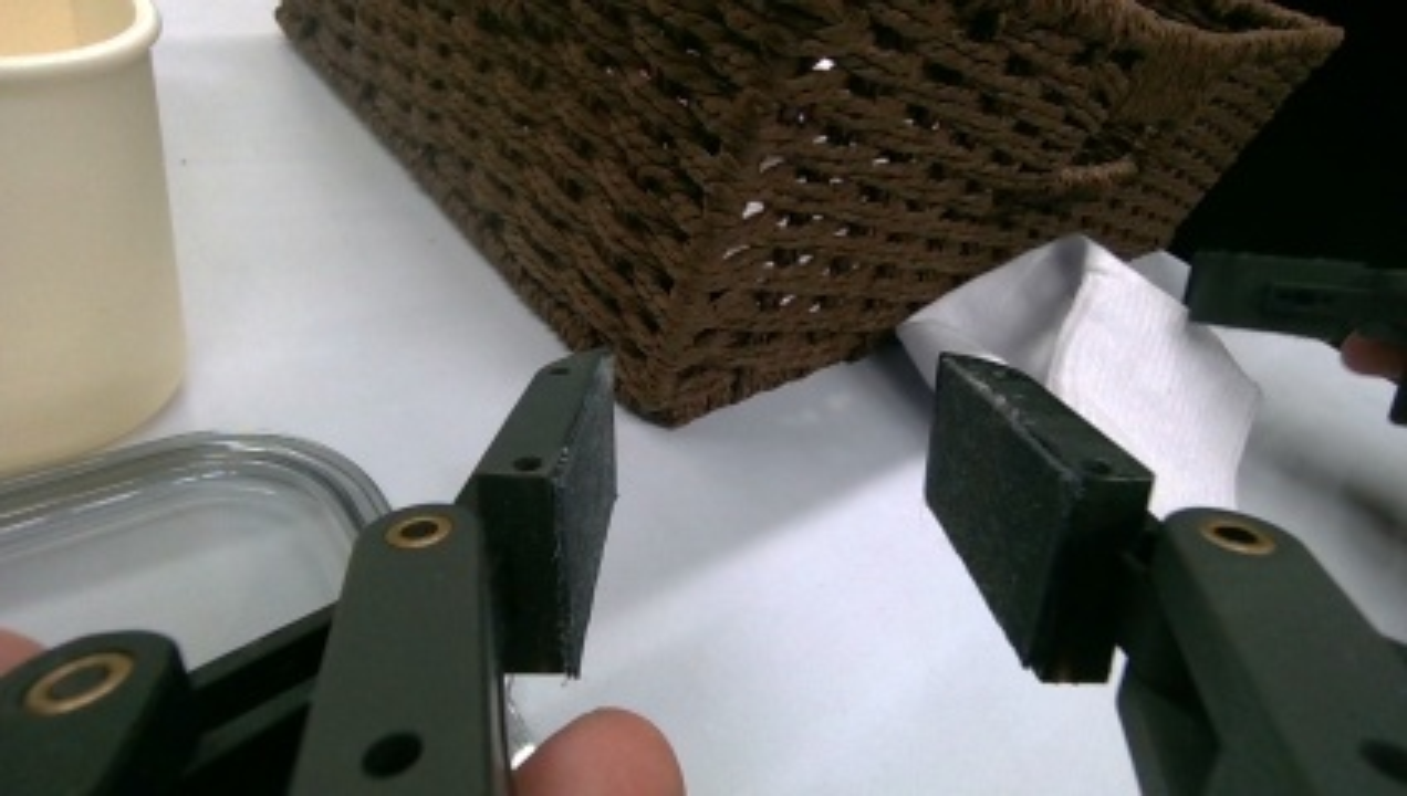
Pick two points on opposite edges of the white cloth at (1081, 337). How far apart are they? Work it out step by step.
Actual size ≈ 9.7 cm
Endpoints: (979, 278), (1245, 433)
Size in the image = √((1245 - 979)² + (433 - 278)²) = 308 px
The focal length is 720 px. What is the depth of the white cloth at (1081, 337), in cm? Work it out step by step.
Distance from the camera = focal length × actual size / size in the image = 720 × 9.7 / 308 = 22.7 cm
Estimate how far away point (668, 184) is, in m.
0.157
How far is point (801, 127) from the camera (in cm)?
14.1
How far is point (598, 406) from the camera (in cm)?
10.1
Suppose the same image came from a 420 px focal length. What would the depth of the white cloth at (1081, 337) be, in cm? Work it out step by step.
Distance from the camera = focal length × actual size / size in the image = 420 × 9.7 / 308 = 13.2 cm
